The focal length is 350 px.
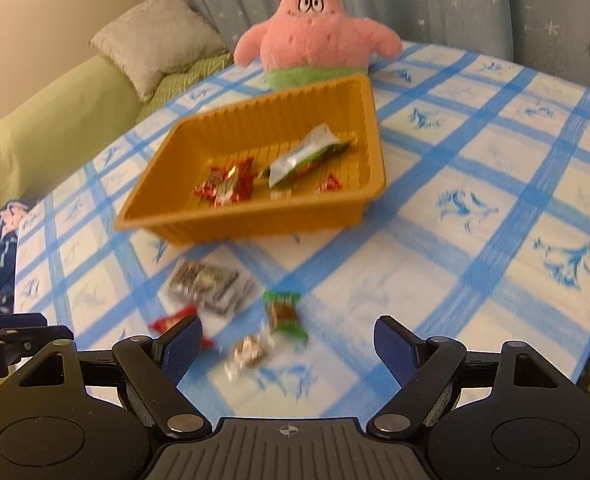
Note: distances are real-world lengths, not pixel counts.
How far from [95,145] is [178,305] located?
4.174ft

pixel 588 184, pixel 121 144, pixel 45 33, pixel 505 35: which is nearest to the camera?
pixel 588 184

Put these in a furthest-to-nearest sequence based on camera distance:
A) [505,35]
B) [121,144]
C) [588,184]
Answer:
1. [121,144]
2. [505,35]
3. [588,184]

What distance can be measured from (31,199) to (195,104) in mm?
1031

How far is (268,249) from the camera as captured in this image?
344 millimetres

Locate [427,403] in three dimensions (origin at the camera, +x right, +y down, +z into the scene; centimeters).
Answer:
(2.7, 3.4, 6.4)

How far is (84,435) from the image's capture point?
4.7 centimetres

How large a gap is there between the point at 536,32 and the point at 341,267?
60.0 centimetres

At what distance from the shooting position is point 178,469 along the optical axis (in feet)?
0.145

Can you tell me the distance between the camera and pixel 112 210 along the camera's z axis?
1.584 feet

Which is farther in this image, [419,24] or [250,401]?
[419,24]

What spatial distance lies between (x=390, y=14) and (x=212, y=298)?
30.02 inches

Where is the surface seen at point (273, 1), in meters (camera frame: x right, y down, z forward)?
(-0.062, -0.736, 0.906)

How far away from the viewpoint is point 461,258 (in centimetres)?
27.1

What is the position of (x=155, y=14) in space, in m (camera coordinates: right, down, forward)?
(-0.576, -0.939, 1.164)

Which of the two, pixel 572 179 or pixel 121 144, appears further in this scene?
pixel 121 144

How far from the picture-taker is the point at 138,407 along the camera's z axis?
0.218ft

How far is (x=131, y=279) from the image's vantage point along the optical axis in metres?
0.369

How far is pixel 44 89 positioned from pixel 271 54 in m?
1.293

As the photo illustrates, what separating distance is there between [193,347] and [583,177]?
0.395 meters

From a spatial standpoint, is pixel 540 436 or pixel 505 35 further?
pixel 505 35

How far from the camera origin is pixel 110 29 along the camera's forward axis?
1112 mm

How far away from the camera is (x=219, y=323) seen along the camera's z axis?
11.76 inches
